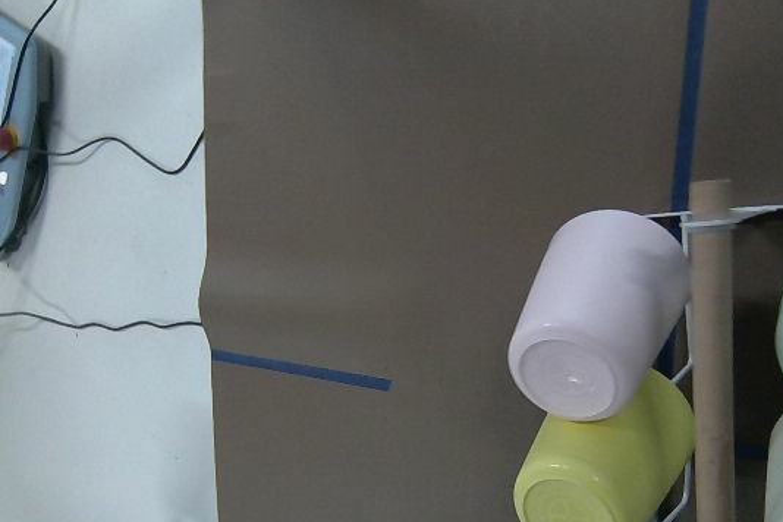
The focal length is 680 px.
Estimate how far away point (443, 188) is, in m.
0.46
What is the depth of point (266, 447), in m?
0.64
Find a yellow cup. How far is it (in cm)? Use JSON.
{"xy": [594, 481], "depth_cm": 28.9}
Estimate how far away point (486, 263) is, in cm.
46.4
